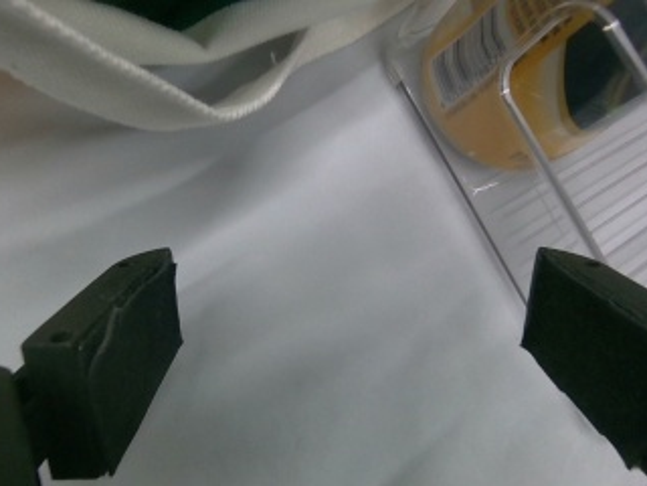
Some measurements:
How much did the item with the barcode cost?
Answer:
I can't tell its price from the photo.
Is the spot at pixel (5, 51) nearer to the camera than the point at (488, 233), or the other way round?
Answer:
spot at pixel (5, 51)
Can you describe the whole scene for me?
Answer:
Two black gripper fingers reach in from the left and right over a wrinkled white surface. At the top right, a yellow-orange container with a barcode lies in a clear plastic holder with a ridged base. A cream-coloured strip of fabric with some dark green beside it runs across the top left.
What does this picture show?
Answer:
It shows a close view between two black gripper fingers of a white surface, with cream fabric at the top left and a yellow-orange container in a clear plastic holder at the top right.
Verify: the spot at pixel (282, 458) has smaller depth from the camera than the spot at pixel (524, 418).
Answer:
yep
